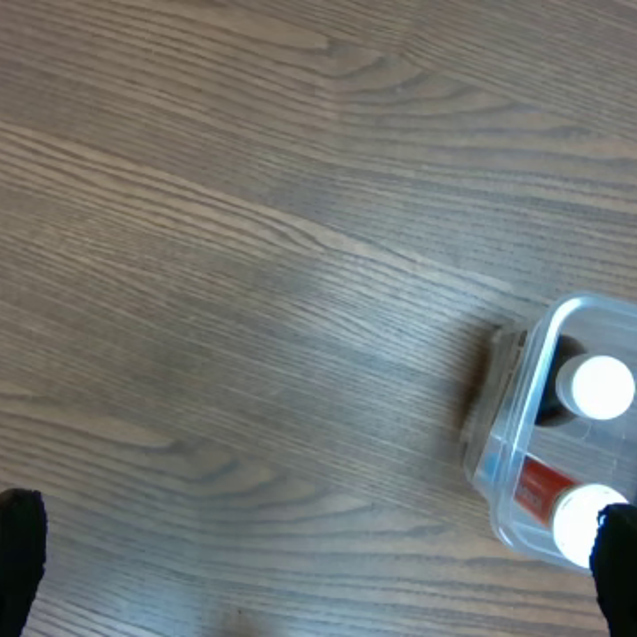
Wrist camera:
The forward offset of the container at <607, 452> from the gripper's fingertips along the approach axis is 0.230 m.
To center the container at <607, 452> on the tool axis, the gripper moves 0.192 m right and 0.172 m down.
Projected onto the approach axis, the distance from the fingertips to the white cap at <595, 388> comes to 0.150 m.
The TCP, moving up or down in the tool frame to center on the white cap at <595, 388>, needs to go 0.071 m down.
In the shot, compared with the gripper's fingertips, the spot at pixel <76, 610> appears lower.
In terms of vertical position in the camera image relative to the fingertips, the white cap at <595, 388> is further up.
